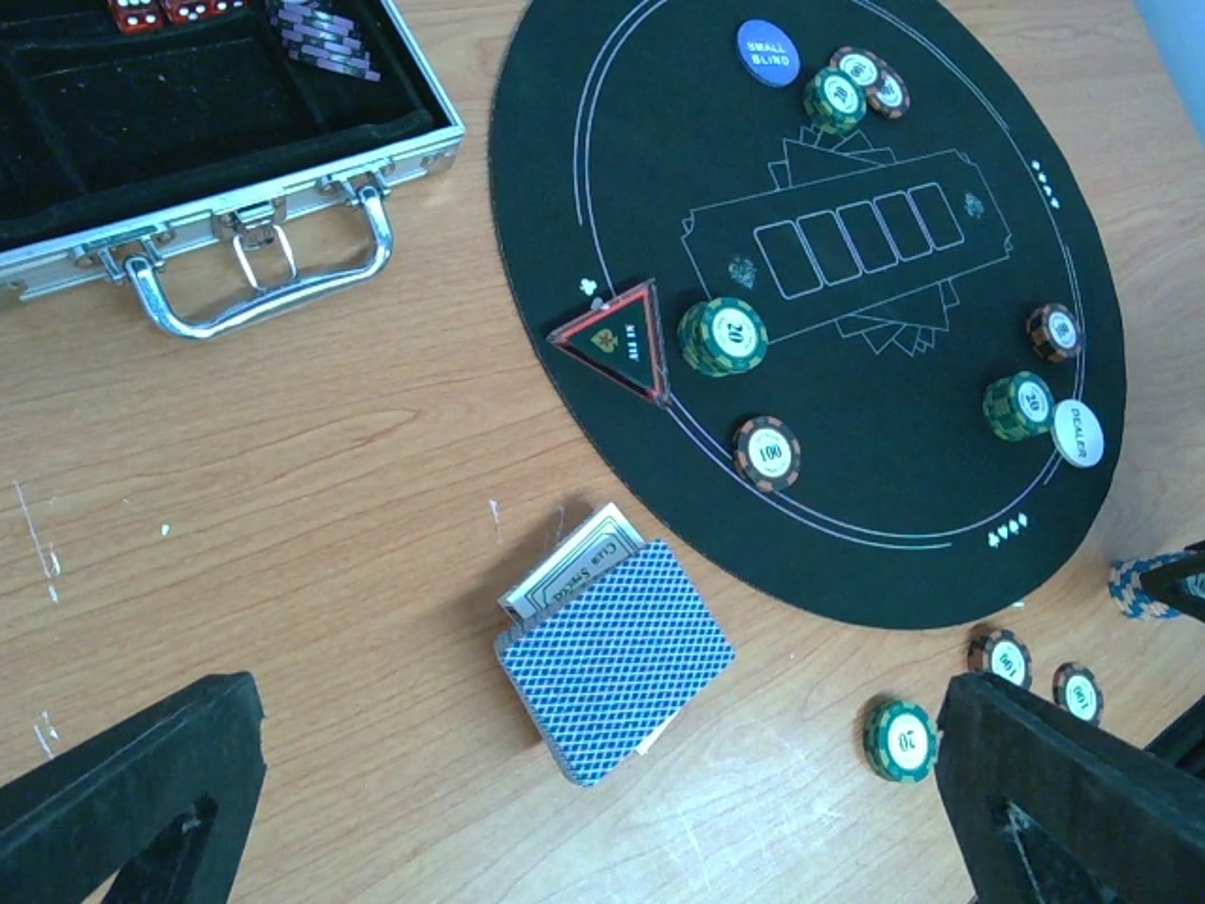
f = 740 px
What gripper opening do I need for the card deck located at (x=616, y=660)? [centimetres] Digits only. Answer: 8.8
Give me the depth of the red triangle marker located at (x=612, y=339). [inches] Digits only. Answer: 14.4
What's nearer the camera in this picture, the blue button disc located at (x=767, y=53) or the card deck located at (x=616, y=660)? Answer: card deck
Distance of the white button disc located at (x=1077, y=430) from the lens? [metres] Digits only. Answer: 0.494
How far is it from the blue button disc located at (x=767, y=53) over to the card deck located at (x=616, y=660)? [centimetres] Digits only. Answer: 39.1
